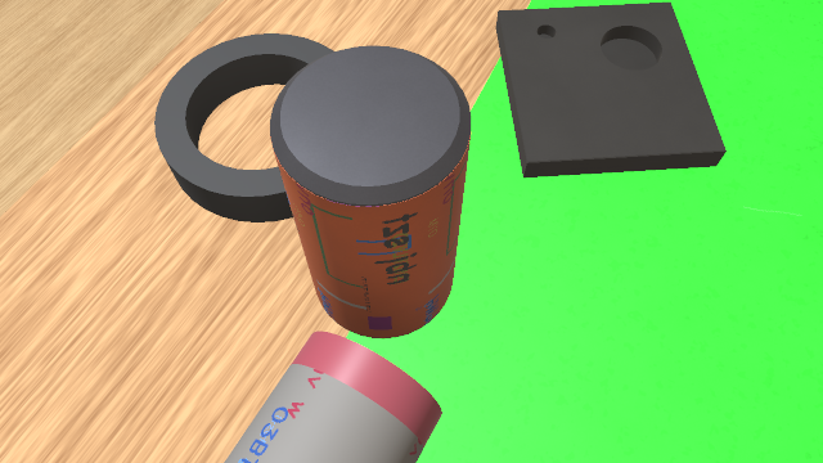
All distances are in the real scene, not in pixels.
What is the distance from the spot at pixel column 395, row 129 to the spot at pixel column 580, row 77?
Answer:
0.19 meters
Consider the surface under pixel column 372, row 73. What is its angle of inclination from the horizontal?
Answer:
0 deg
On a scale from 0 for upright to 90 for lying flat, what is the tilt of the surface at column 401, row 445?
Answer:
34 deg
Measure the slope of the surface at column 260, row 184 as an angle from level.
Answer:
0 deg
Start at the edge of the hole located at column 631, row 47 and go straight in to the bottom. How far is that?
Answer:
0.01 meters
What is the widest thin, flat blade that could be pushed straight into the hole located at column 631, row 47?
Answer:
0.03 meters
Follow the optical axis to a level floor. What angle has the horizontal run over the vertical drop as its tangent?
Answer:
30 deg
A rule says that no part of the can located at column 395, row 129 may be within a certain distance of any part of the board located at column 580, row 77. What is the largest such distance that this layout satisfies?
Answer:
0.06 meters
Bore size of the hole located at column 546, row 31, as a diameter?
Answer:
0.01 meters
